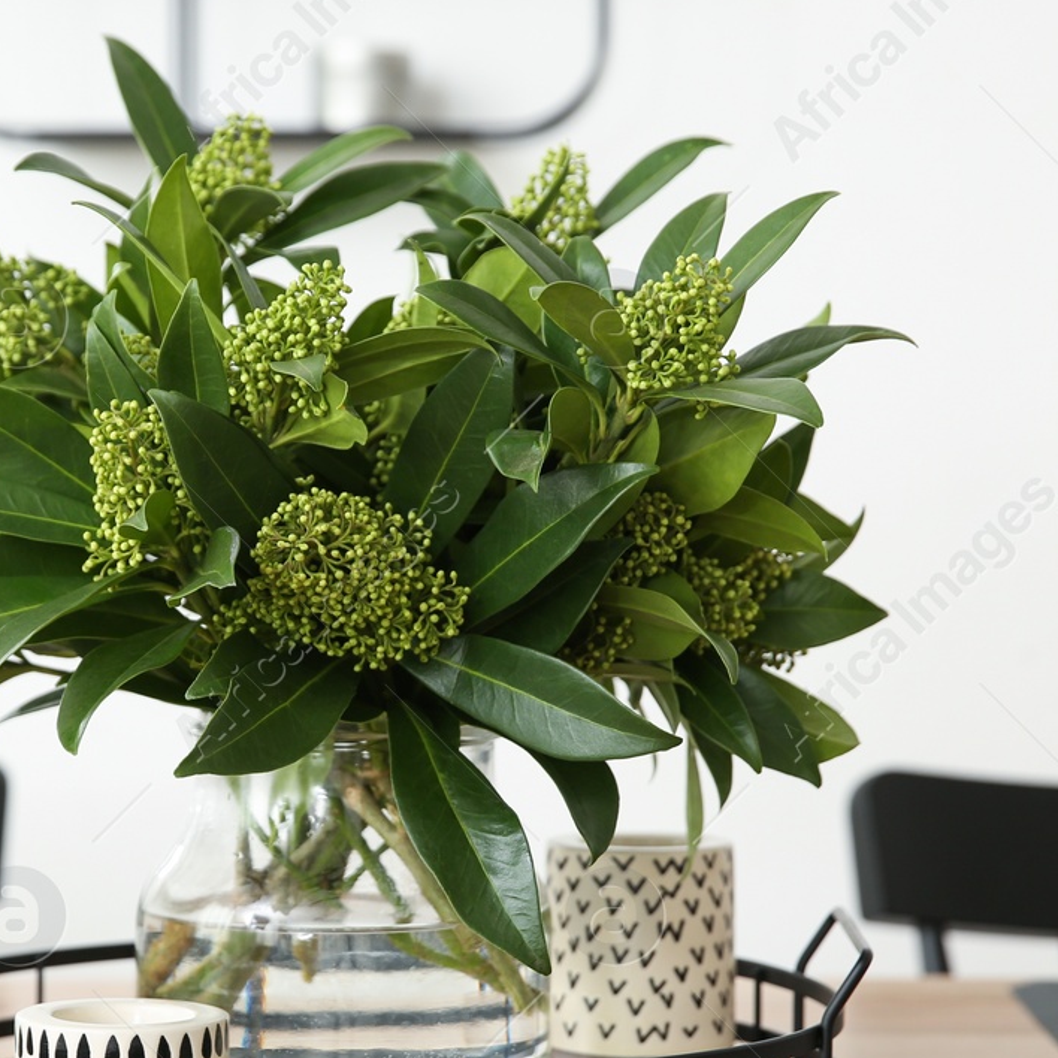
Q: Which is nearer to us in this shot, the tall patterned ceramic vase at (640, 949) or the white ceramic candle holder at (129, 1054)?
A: white ceramic candle holder
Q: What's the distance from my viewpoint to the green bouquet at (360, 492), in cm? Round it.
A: 94
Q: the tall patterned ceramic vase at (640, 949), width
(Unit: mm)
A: 71
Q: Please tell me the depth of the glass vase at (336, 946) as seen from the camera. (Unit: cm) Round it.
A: 94
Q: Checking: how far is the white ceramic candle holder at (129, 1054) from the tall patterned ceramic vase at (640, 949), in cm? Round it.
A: 24
